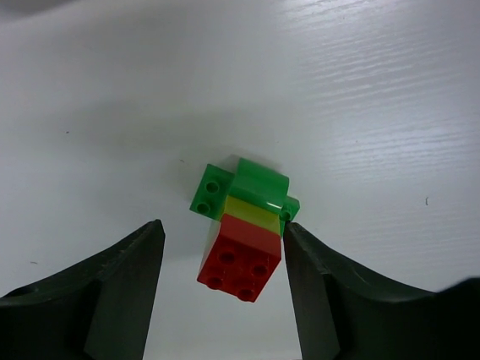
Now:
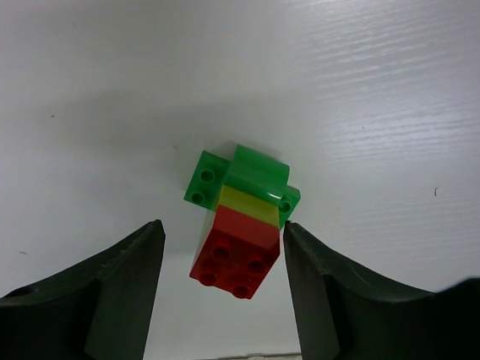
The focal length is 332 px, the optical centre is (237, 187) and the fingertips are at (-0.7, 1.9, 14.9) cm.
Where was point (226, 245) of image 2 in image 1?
[231, 250]
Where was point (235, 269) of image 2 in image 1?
[240, 272]
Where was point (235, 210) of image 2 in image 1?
[239, 219]
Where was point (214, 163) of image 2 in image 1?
[218, 175]
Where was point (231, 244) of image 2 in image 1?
[236, 249]
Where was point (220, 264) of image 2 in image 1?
[226, 268]
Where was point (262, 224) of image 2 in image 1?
[264, 231]
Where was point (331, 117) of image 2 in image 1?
[327, 132]
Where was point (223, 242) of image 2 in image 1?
[229, 248]
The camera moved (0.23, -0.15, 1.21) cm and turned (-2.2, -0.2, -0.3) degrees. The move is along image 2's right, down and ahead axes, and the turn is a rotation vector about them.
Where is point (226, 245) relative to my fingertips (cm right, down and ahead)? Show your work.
Same point in image 1: (231, 250)
Lens distortion: small
Corrected for the turn = (231, 250) rotated by (2.2, 0.2, 0.3) degrees = (232, 237)
Disparity in y = 237 − 245 = -8 px, too small to triangulate
Estimated depth ≈ 14.1 cm
Right of the camera = (x − centre x) × depth ÷ focal length = (226 − 237) × 14.1 ÷ 332 = -0.5 cm
Down from the camera = (y − centre y) × depth ÷ focal length = (245 − 187) × 14.1 ÷ 332 = 2.5 cm
Offset = (right, down, depth) − fingertips = (-0.5, 2.5, 14.1) − (-0.7, 1.9, 14.9) = (0.2, 0.6, -0.8) cm
Between the fingers? yes
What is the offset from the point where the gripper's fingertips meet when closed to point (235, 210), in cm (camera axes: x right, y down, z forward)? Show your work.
Same point in image 1: (239, 219)
Lens distortion: small
Corrected for the turn = (239, 219) rotated by (2.2, 0.2, 0.3) degrees = (240, 206)
Disparity in x = 240 − 235 = 5 px, too small to triangulate
Estimated depth ≈ 15.5 cm
Right of the camera = (x − centre x) × depth ÷ focal length = (235 − 237) × 15.5 ÷ 332 = -0.1 cm
Down from the camera = (y − centre y) × depth ÷ focal length = (210 − 187) × 15.5 ÷ 332 = 1.1 cm
Offset = (right, down, depth) − fingertips = (-0.1, 1.1, 15.5) − (-0.7, 1.9, 14.9) = (0.6, -0.8, 0.6) cm
Between the fingers? maybe
